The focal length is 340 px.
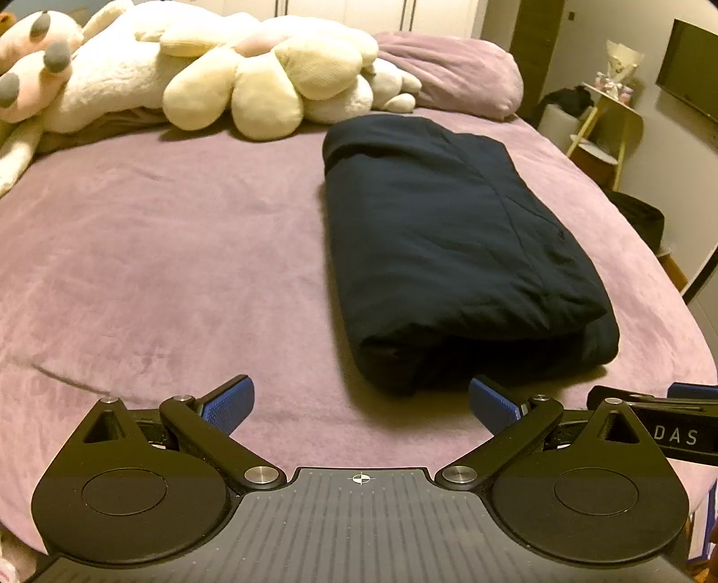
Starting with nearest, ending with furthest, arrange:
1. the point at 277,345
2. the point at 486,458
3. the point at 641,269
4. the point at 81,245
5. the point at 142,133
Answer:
the point at 486,458
the point at 277,345
the point at 81,245
the point at 641,269
the point at 142,133

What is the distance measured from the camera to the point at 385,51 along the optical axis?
2.658ft

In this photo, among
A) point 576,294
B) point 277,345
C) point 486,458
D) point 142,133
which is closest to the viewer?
point 486,458

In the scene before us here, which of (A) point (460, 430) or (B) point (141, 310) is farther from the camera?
(B) point (141, 310)

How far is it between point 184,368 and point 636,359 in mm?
473

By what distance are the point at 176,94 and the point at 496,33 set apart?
3.779 metres

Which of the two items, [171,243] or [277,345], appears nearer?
[277,345]

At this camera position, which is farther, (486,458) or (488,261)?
(488,261)

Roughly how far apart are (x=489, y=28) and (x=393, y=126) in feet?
12.543

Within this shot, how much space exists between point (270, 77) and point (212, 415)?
669 mm

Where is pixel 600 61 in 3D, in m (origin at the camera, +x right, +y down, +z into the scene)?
(1.817, -1.798, 1.576)

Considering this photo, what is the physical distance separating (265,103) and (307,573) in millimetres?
695

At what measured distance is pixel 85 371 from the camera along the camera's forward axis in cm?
23.6

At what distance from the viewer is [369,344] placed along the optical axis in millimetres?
224

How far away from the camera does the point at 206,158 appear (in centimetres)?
53.7

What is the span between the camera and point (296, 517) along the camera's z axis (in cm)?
4.9

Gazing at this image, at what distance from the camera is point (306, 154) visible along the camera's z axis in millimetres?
556

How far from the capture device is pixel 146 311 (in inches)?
11.50

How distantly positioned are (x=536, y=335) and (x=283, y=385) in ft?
0.636

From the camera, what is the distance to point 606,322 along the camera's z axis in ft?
0.847

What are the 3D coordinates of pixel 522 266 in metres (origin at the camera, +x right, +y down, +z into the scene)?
(0.116, -0.023, 0.224)

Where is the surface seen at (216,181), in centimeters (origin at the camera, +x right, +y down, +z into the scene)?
(-22.9, -18.3, 47.8)

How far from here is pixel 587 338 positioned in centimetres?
24.9
